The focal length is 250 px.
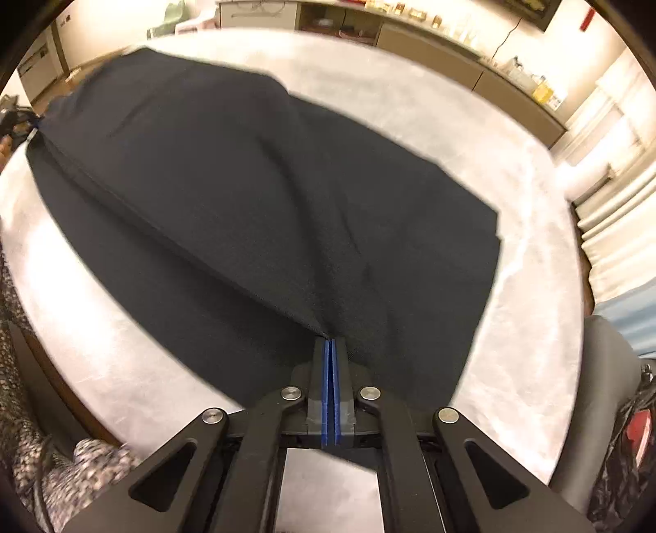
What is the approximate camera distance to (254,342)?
159 millimetres

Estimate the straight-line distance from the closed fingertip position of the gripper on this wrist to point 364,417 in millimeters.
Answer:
59

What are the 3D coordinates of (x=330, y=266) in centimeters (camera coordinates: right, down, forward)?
(0.3, -0.7, 17.4)

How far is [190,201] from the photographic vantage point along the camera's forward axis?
17.6cm

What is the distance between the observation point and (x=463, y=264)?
0.682 feet

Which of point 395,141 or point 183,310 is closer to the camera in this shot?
point 183,310

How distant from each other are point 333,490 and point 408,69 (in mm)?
656

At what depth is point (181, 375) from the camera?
5.84 inches

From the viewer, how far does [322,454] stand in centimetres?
14.3

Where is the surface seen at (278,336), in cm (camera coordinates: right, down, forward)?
(-3.1, 3.9, 16.1)

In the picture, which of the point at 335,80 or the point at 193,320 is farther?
the point at 335,80

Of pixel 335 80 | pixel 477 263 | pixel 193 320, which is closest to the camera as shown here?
pixel 193 320

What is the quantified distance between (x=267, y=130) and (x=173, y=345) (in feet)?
0.671

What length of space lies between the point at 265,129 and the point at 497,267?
0.883ft

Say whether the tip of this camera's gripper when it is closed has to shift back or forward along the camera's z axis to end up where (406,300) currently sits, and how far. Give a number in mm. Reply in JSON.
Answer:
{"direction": "forward", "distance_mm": 55}

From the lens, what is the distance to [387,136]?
255mm

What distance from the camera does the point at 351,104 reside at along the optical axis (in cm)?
28.1

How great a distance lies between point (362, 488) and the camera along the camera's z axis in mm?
135

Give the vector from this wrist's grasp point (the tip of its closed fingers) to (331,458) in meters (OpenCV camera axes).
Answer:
(0.003, 0.089, 0.014)

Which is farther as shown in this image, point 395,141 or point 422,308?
point 395,141

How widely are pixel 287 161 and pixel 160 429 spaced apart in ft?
0.782

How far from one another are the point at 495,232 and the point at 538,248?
9.4 cm

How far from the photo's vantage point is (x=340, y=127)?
0.246 metres

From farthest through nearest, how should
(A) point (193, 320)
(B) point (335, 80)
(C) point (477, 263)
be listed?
(B) point (335, 80), (C) point (477, 263), (A) point (193, 320)

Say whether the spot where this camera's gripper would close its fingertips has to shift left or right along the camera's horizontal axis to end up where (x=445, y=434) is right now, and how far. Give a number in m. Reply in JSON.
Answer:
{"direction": "right", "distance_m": 0.033}

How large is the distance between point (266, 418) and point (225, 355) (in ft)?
0.334

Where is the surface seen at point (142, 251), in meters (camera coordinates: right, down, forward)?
(-0.151, -0.021, 0.168)
